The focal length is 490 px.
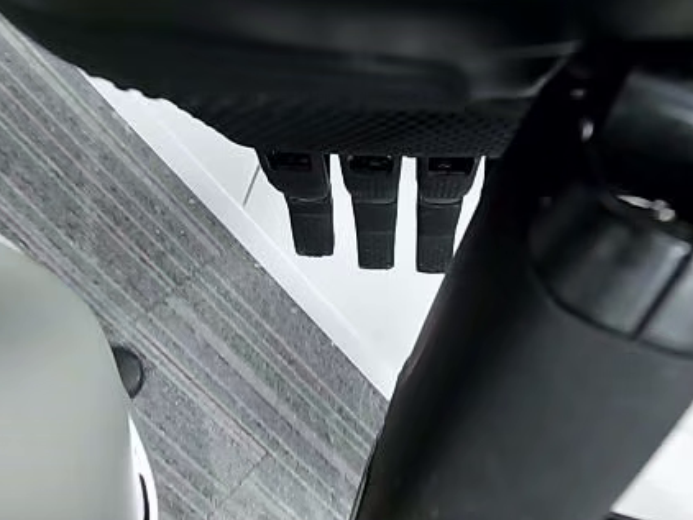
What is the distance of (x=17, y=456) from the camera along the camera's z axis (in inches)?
5.62

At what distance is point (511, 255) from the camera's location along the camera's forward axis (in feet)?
0.13

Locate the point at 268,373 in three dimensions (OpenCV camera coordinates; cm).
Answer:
(-9.3, 13.9, 60.4)

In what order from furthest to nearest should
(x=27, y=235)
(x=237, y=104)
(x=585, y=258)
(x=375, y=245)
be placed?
(x=27, y=235)
(x=375, y=245)
(x=237, y=104)
(x=585, y=258)

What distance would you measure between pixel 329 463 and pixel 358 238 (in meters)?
0.50

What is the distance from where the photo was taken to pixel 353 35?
1.86 inches

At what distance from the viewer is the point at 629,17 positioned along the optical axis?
41mm

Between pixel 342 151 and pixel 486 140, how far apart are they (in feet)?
0.08

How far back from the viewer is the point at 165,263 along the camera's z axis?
1.973ft

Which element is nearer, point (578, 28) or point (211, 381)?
point (578, 28)

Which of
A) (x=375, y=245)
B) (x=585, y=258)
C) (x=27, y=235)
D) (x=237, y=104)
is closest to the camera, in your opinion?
(x=585, y=258)

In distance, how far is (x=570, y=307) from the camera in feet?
0.13

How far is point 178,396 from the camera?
57.0 cm

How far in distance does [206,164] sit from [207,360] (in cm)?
22.1

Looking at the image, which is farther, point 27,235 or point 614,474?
point 27,235

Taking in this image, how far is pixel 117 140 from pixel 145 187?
0.202 feet

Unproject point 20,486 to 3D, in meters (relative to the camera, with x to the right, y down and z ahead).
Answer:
(-0.087, 0.061, 0.139)

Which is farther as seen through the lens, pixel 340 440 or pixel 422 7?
pixel 340 440

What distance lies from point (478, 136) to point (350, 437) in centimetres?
59.4

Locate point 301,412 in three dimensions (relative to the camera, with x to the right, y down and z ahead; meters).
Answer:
(-0.055, 0.190, 0.605)

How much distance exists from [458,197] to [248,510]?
551 mm

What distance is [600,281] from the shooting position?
0.04 m

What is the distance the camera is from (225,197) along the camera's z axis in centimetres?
56.1
